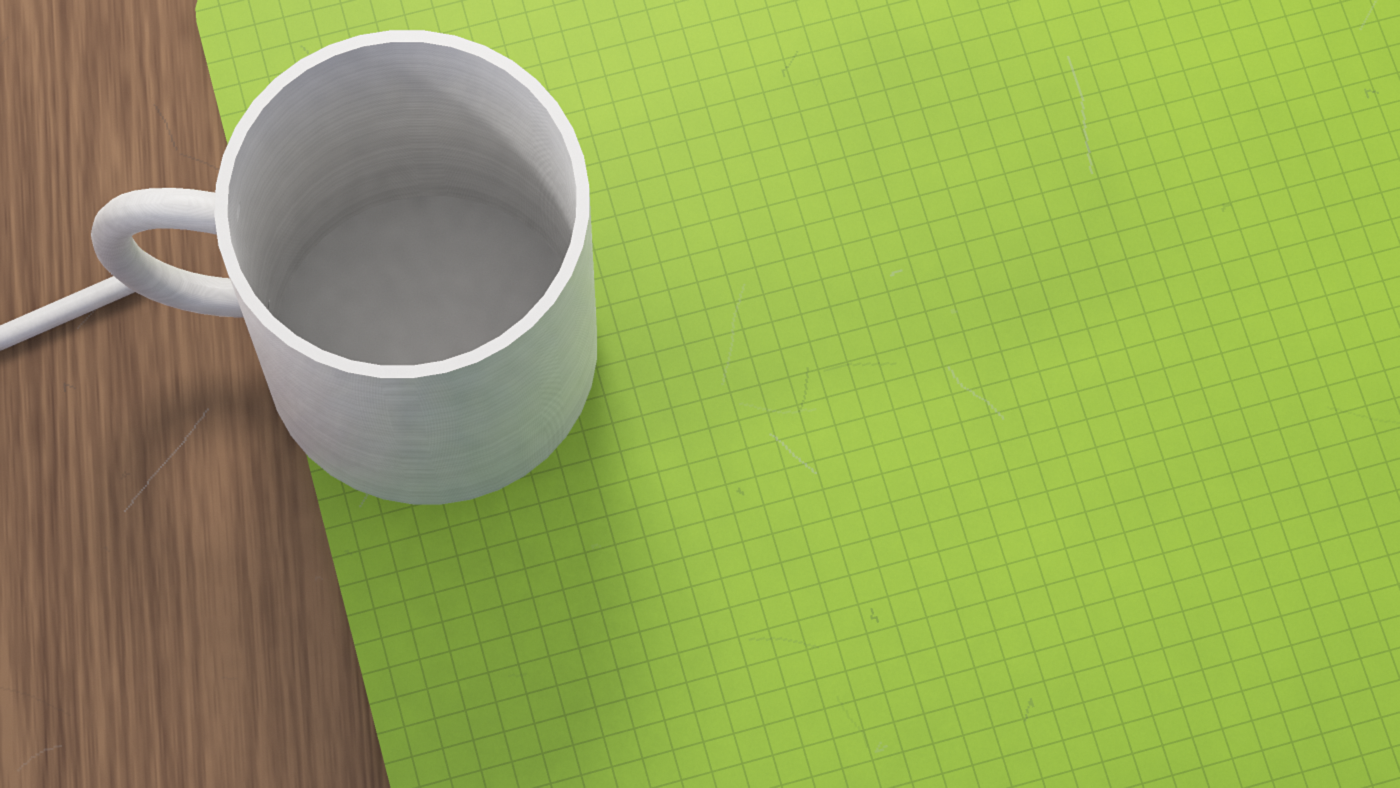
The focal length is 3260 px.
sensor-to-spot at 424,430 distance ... 79 cm
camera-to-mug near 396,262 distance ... 87 cm
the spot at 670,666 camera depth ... 84 cm
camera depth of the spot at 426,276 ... 87 cm
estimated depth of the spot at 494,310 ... 87 cm
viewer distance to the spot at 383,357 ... 86 cm
